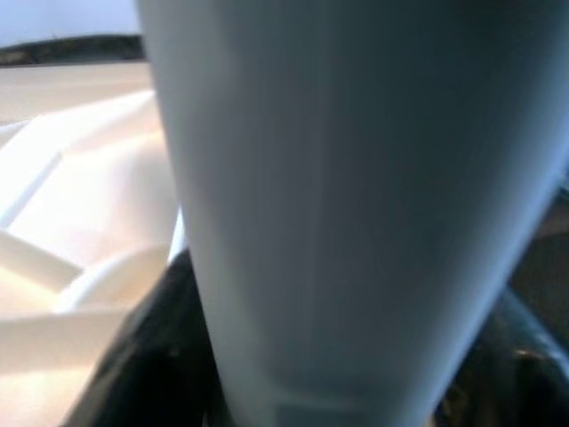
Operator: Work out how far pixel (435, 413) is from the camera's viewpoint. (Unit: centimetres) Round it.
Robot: 6
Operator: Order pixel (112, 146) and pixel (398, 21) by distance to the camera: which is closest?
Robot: pixel (398, 21)
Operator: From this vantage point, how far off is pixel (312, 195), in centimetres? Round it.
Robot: 5
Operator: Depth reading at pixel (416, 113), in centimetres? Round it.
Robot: 4
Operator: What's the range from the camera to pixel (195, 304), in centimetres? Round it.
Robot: 6
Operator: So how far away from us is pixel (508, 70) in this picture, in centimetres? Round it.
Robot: 4
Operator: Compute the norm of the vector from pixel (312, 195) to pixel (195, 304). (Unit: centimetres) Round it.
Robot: 3
